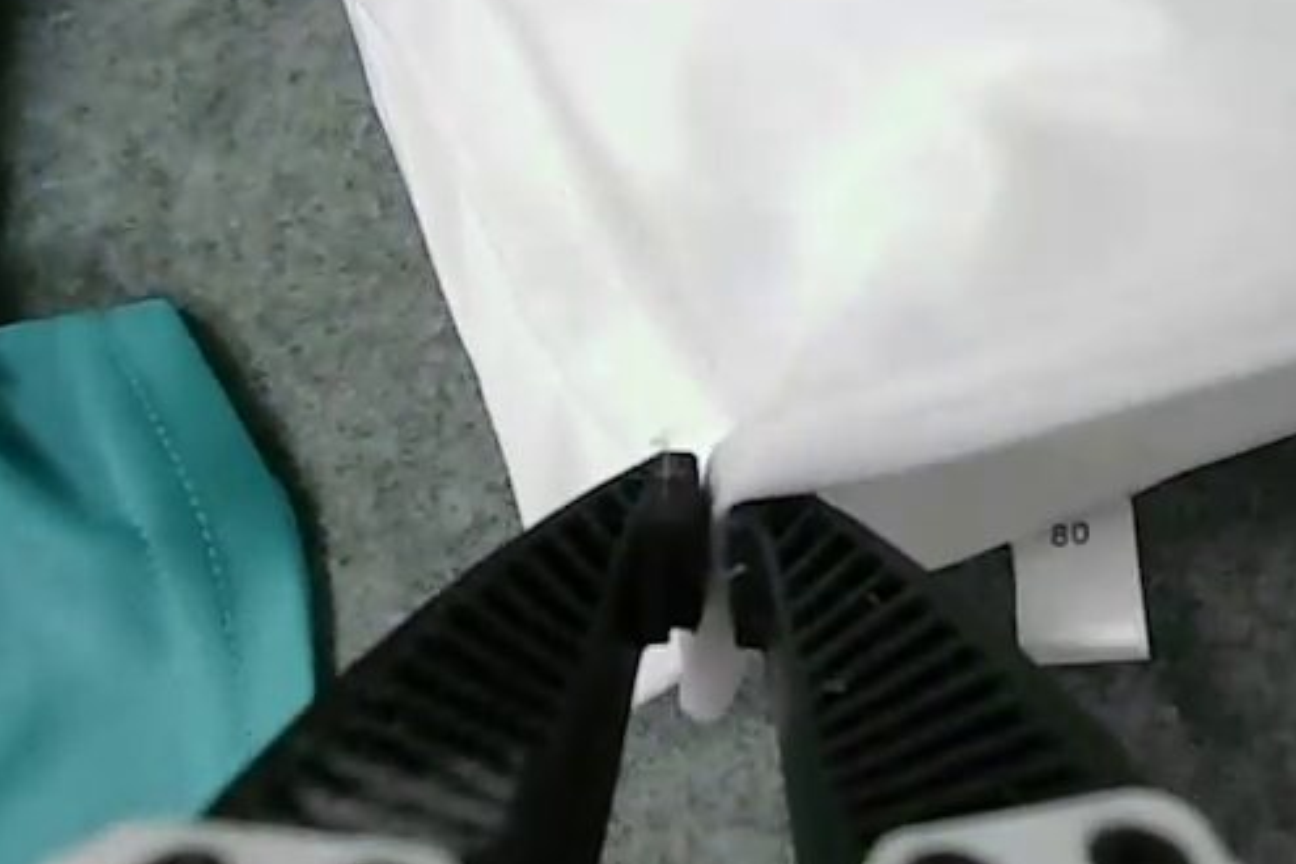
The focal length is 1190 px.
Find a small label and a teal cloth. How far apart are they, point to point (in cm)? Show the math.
Small label: pixel (1072, 579), depth: about 13.8 cm
Teal cloth: pixel (92, 532), depth: about 15.7 cm
Gap across the image: about 12.3 cm
Depth gap = 15.7 - 13.8 = 1.9 cm
Straight-line distance = sqrt(gap across the image^2 + depth gap^2) = sqrt(12.3^2 + 1.9^2) = 12.4 cm
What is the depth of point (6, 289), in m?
0.189
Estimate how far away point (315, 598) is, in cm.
16.6
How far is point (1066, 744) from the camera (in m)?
0.087
